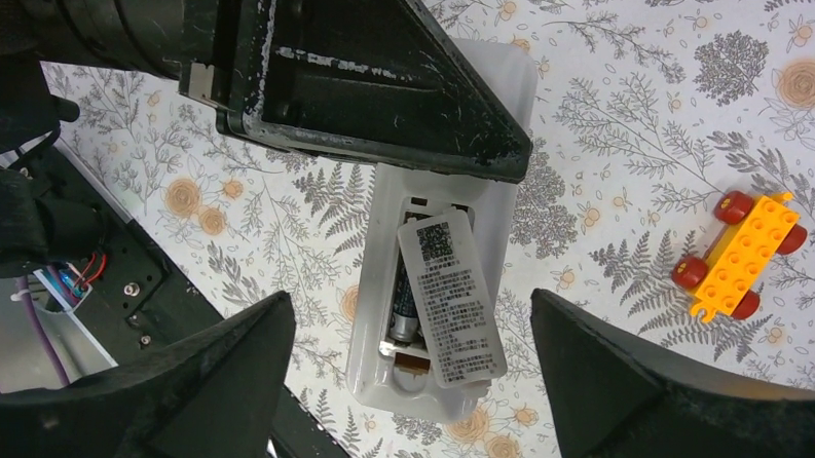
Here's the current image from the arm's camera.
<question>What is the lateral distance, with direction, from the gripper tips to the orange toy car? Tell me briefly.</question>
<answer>Estimate: 27.7 cm right.</answer>
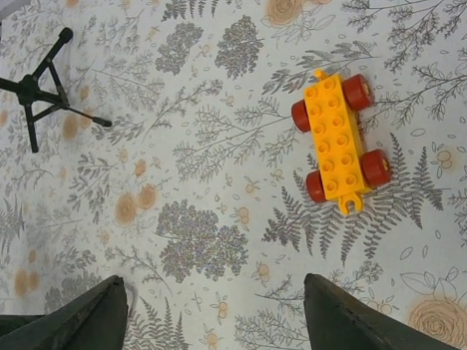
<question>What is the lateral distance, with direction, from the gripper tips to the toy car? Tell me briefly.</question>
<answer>Estimate: 10.3 cm right.</answer>
